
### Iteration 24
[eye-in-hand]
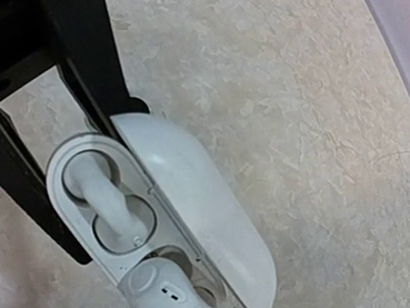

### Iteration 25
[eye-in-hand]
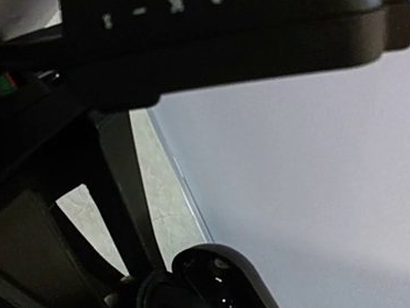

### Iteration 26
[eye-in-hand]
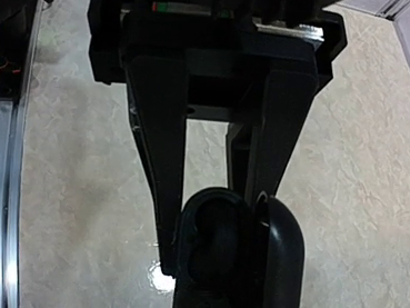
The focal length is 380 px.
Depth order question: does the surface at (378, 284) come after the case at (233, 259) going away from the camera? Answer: Yes
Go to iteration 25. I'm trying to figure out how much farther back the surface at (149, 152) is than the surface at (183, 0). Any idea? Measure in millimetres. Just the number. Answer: 644
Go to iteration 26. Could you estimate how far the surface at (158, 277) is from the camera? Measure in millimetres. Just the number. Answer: 419
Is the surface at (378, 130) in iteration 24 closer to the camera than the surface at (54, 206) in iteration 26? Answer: No
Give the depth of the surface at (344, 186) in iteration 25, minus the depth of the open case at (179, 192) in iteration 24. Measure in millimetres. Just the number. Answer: 524
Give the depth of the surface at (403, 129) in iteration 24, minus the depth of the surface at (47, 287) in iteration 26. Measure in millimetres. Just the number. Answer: 191
